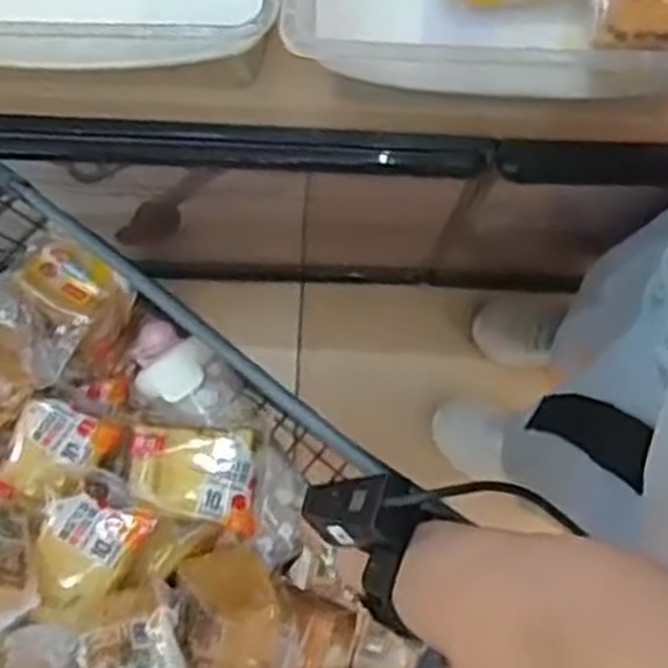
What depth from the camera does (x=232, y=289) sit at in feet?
4.247

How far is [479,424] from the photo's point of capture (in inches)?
50.62

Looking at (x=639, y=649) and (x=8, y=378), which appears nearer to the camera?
(x=639, y=649)

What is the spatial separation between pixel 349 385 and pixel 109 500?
0.619 meters

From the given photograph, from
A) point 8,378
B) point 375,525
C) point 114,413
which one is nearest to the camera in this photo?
point 375,525

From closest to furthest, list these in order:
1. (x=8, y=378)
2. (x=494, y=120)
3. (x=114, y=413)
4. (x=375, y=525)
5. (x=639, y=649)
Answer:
1. (x=639, y=649)
2. (x=375, y=525)
3. (x=494, y=120)
4. (x=8, y=378)
5. (x=114, y=413)

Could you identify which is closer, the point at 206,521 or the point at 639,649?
the point at 639,649

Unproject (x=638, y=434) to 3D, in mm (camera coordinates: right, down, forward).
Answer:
(155, 49, 448)

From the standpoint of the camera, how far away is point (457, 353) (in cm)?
128.7

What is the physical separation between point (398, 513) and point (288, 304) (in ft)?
2.872

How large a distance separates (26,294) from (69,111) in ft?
0.575

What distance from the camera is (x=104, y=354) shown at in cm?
77.4

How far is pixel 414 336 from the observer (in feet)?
4.281

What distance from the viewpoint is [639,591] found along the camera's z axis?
32.8 cm

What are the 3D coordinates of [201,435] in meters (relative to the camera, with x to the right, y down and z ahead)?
(-0.113, 0.083, 0.761)

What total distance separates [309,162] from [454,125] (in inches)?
4.32

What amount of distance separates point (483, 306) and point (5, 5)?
0.872 metres

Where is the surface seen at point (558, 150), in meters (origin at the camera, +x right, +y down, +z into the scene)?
(0.161, -0.131, 0.601)

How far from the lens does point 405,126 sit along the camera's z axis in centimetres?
61.9

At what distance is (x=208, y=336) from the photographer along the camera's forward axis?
580 mm

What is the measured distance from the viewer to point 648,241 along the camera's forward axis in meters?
0.749

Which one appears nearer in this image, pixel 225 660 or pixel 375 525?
pixel 375 525

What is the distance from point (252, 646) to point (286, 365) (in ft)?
2.061
